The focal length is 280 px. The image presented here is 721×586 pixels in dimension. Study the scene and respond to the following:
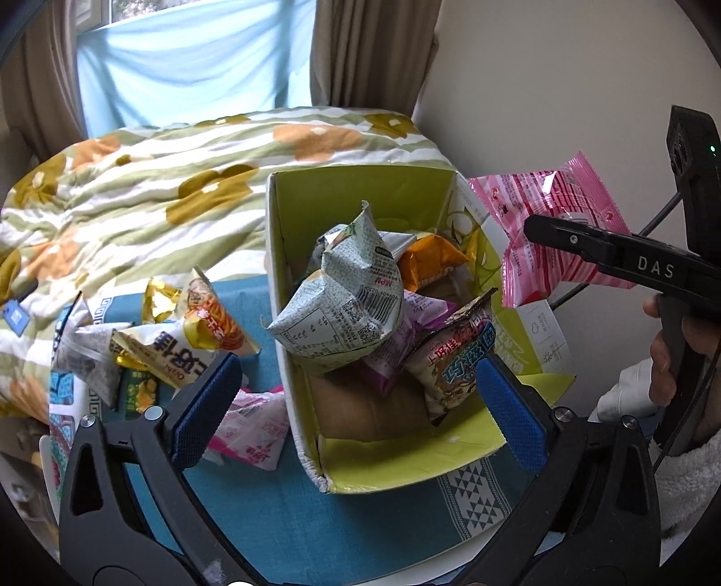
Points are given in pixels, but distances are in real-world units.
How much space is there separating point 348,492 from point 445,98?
1.366 m

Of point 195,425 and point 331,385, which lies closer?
point 195,425

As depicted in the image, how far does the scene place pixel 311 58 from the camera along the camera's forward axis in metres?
0.925

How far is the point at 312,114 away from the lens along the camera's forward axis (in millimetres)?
1037

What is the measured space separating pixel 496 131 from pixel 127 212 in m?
1.278

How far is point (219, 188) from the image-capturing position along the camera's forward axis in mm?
694

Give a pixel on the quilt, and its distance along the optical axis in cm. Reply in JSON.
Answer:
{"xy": [149, 189], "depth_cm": 65.8}

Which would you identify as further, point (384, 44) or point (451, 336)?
point (384, 44)

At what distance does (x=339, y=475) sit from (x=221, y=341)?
16.2 centimetres

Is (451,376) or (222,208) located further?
(222,208)

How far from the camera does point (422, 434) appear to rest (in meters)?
0.266

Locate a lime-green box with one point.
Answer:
[360,198]

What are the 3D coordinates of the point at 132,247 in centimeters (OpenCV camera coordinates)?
(-61.8, -8.0, 56.2)

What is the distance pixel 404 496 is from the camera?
23.2 centimetres

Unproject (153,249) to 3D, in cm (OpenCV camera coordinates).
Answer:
(-53.2, -7.1, 57.0)

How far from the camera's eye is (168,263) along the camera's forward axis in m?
0.544

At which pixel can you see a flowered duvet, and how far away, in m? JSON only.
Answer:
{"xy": [180, 180], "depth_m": 0.702}

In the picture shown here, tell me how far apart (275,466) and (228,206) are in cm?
62.8

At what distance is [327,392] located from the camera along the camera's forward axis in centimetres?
28.8

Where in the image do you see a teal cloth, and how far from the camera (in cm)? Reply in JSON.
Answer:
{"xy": [288, 509], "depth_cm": 20.9}

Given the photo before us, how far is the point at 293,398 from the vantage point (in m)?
0.167
